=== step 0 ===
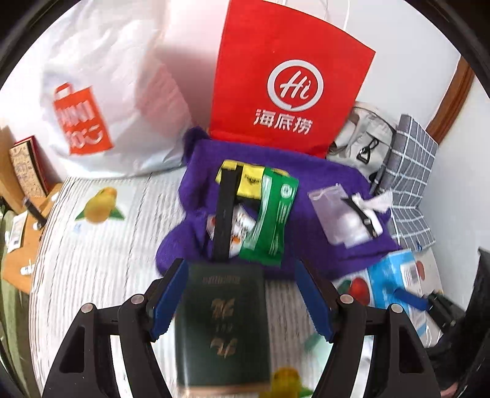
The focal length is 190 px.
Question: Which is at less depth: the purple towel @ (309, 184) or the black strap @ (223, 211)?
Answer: The black strap is closer.

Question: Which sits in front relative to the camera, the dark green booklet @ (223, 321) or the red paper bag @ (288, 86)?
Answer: the dark green booklet

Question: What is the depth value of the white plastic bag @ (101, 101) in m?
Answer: It's roughly 0.126 m from the lens.

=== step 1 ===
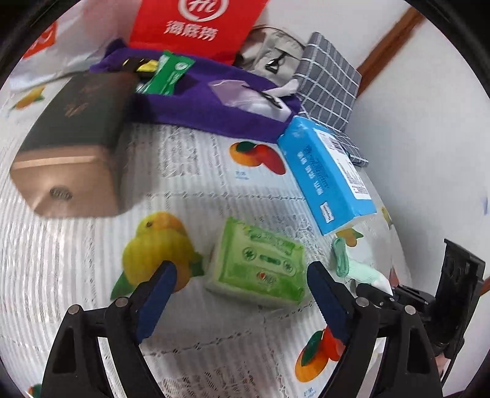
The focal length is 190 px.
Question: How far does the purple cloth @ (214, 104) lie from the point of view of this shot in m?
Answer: Its depth is about 0.189 m.

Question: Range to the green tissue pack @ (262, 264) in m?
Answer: 0.128 m or so.

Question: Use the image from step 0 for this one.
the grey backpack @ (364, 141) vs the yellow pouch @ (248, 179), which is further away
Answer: Probably the grey backpack.

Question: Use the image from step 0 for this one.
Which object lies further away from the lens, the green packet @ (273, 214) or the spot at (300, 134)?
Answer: The spot at (300, 134).

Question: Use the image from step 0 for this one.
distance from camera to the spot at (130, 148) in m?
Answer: Roughly 0.200 m from the viewpoint.

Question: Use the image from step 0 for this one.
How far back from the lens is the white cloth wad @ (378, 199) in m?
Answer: Roughly 0.269 m.

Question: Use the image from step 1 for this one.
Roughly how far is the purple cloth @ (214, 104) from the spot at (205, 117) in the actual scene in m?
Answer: Around 0.019 m.

